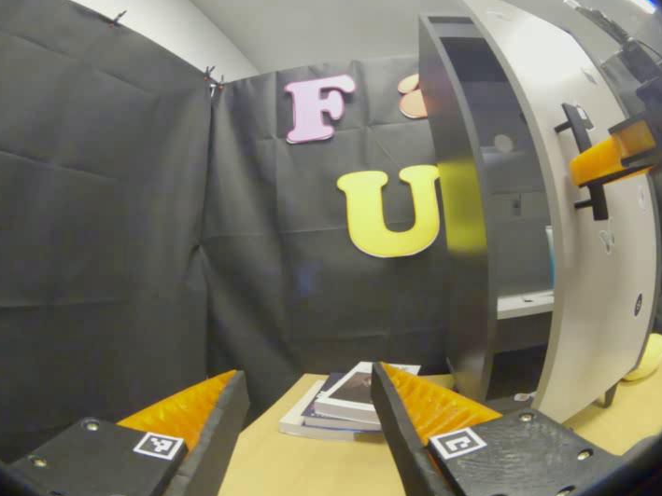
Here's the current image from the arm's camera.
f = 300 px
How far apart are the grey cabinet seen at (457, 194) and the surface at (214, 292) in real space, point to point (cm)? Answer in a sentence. I'd say 87.6 cm.
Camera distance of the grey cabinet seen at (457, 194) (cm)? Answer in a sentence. It's about 56.9 cm away.
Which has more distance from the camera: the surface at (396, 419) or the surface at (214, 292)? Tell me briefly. The surface at (214, 292).
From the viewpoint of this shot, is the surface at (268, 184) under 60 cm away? No
